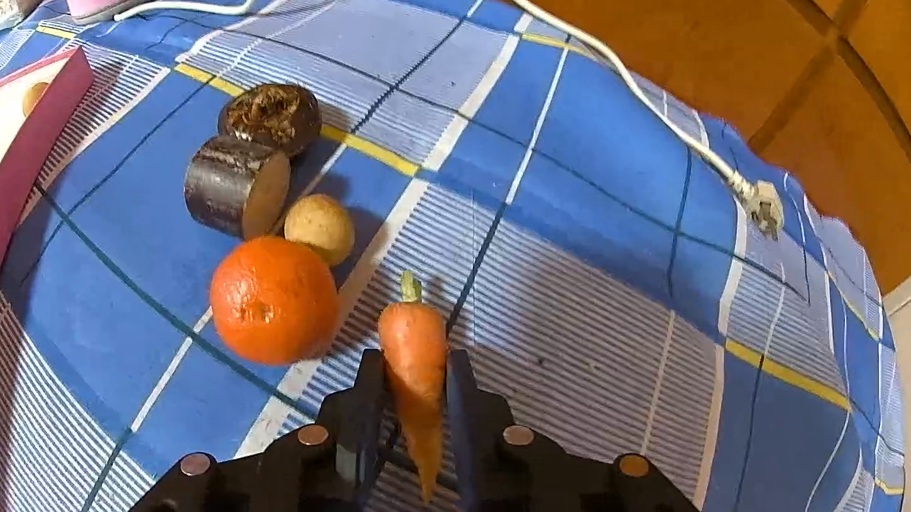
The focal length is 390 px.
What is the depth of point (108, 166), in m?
0.145
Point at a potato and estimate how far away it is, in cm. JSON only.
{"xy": [320, 227], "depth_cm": 12.5}
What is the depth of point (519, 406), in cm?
12.6
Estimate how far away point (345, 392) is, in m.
0.092
